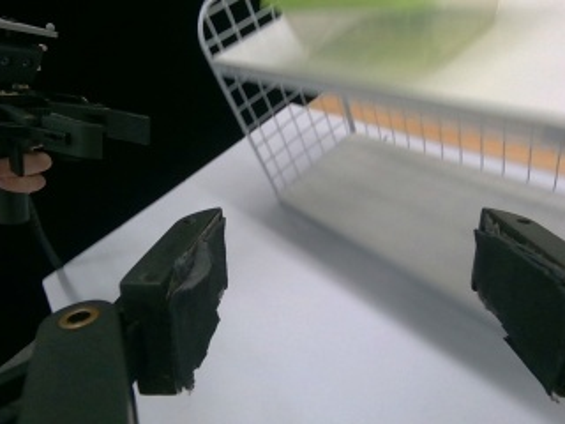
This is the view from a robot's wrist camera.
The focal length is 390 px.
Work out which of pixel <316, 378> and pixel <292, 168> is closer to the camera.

pixel <316, 378>

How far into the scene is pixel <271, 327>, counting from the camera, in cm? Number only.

38.1

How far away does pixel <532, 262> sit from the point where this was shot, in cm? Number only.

7.5

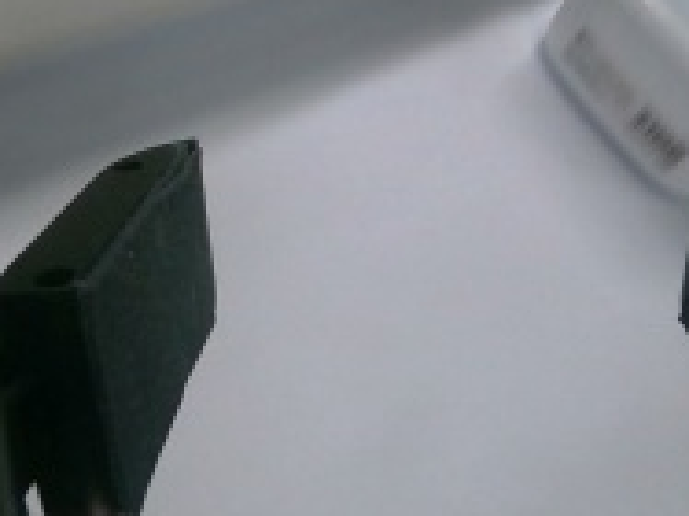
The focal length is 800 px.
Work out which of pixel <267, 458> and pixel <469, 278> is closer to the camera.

pixel <267, 458>

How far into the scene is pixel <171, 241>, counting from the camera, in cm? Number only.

9.5

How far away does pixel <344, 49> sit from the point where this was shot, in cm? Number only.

31.3

